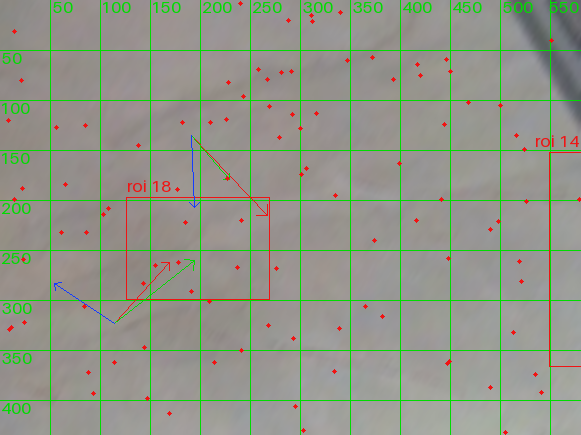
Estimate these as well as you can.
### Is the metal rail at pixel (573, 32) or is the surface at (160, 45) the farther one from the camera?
The metal rail at pixel (573, 32).

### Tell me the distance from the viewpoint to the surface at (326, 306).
14.6 inches.

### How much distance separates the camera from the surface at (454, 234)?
15.6 inches.

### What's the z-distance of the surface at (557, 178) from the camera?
16.5 inches.

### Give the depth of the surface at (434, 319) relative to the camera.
14.8 inches.

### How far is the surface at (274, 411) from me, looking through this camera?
13.7 inches.

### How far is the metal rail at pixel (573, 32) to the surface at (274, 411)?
10.8 inches.

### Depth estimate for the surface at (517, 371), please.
14.6 inches.

